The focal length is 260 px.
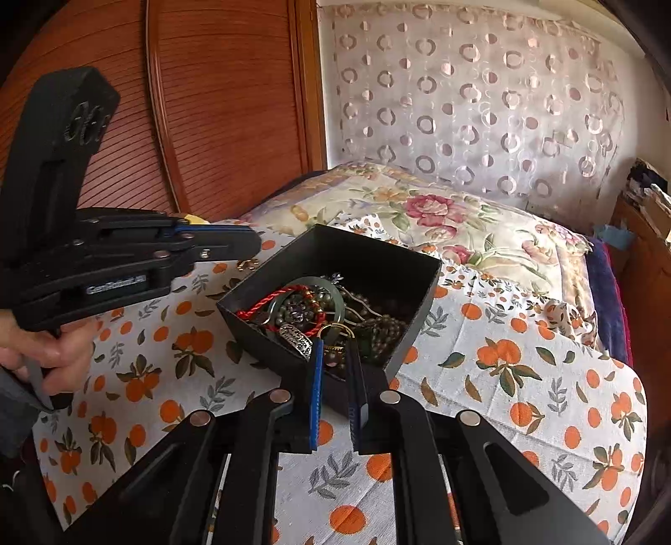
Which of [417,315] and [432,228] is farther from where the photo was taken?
[432,228]

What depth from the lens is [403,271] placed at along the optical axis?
21.1 cm

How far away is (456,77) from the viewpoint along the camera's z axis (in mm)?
1195

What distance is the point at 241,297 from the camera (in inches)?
7.53

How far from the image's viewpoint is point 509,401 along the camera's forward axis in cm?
14.9

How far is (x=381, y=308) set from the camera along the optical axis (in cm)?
22.4

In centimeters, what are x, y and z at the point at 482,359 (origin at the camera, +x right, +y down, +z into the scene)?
(12.2, 6.3, 18.2)

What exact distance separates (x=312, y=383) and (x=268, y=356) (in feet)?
0.298

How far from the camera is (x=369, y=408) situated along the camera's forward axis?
2.98 inches

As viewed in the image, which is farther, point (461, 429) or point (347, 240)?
point (347, 240)

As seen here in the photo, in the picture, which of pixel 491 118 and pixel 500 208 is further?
pixel 491 118

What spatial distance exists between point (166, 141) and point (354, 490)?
946 millimetres

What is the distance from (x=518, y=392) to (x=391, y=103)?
2.069m

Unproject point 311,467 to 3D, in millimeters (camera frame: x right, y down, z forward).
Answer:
(-14, 118, 134)

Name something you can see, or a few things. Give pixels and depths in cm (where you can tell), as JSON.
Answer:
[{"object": "black box", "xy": [423, 289]}, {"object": "orange-print cloth", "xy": [524, 377], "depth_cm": 16.1}, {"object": "gold ring", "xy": [331, 328]}]

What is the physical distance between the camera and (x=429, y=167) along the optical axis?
5.789 ft

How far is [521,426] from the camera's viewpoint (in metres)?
0.131

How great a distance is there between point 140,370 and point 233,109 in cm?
97.7
